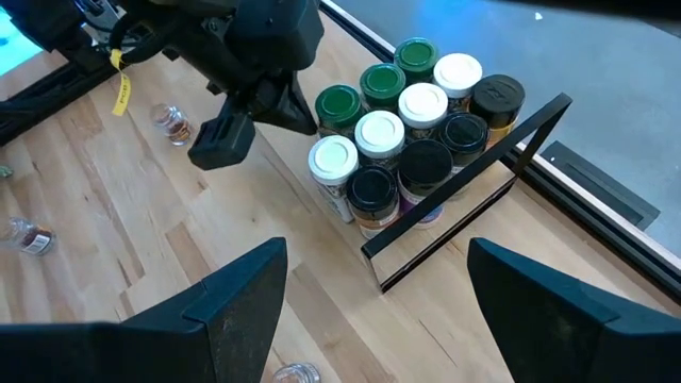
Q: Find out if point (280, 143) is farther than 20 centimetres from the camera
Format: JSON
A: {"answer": true}
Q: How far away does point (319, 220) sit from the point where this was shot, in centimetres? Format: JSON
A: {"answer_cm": 44.8}
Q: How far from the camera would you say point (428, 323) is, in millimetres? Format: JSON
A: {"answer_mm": 378}
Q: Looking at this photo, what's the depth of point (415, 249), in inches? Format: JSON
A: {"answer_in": 14.6}
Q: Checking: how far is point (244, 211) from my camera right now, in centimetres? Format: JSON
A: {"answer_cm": 47.1}
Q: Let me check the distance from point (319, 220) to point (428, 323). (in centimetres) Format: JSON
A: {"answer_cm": 17.9}
